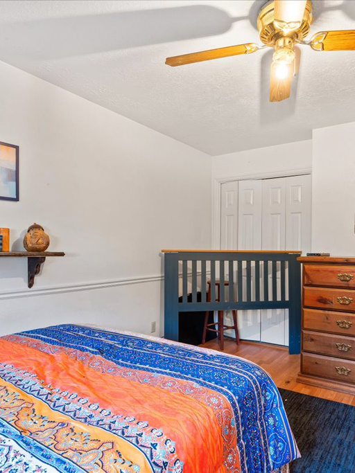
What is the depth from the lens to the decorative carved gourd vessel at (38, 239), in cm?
210.4
